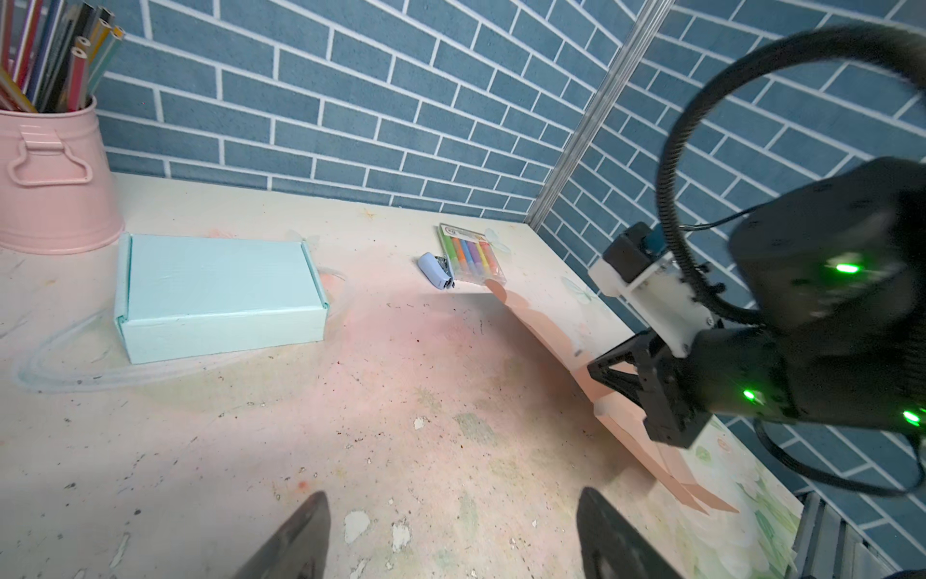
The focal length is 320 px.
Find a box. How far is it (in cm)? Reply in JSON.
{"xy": [207, 296], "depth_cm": 28.3}
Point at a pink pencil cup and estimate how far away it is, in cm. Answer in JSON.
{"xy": [65, 218], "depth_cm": 28.8}
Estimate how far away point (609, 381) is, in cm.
31.9
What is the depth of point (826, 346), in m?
0.158
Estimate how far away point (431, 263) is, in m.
0.499
